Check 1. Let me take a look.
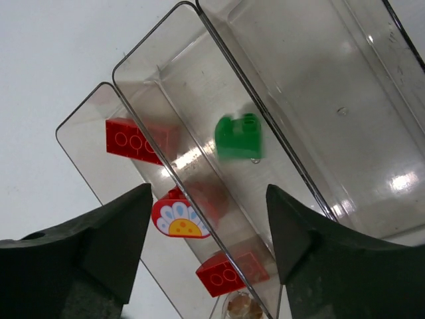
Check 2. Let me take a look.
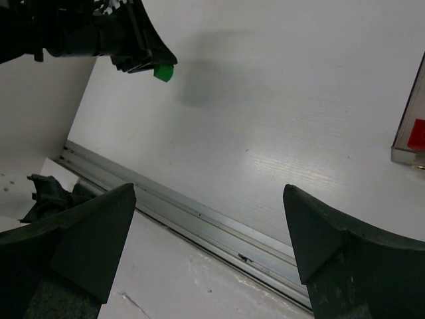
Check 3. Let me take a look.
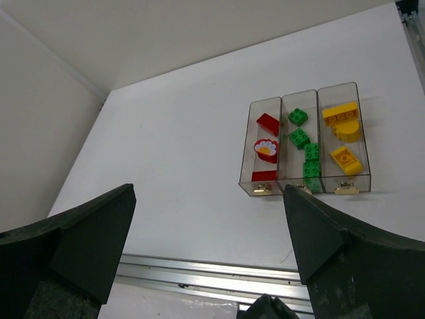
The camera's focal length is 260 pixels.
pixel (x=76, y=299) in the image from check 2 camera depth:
9 cm.
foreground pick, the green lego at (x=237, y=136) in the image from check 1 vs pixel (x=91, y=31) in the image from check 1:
The green lego at (x=237, y=136) in the image from check 1.
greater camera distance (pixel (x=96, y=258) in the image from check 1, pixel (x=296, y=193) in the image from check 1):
Pixel (x=296, y=193) in the image from check 1.
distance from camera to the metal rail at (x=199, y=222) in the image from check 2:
44 cm.
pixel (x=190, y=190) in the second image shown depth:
46 cm.
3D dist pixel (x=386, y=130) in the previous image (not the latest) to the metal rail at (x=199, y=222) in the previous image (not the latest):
31 cm.
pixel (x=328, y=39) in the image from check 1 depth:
19 cm.
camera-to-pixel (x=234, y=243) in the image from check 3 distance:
54 cm.
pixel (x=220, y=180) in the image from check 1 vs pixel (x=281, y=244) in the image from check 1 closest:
Pixel (x=281, y=244) in the image from check 1.
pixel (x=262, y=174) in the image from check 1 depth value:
23 cm.
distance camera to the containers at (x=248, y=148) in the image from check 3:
62 cm.
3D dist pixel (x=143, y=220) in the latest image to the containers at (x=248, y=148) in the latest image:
33 cm.
